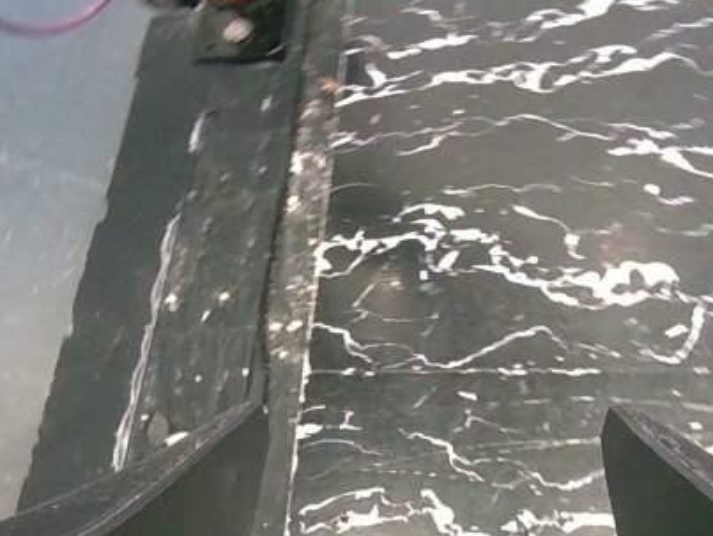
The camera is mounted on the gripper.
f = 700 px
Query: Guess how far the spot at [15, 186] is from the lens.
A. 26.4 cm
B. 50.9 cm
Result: B
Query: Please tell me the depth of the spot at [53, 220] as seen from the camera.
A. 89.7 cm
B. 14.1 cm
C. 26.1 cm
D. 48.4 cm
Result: D
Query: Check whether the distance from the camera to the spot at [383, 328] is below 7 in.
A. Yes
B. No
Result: B
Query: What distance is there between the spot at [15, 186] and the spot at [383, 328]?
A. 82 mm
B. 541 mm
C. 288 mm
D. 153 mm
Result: C
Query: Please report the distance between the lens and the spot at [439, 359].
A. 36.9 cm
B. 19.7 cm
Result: A
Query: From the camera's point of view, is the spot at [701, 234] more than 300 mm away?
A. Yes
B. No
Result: A
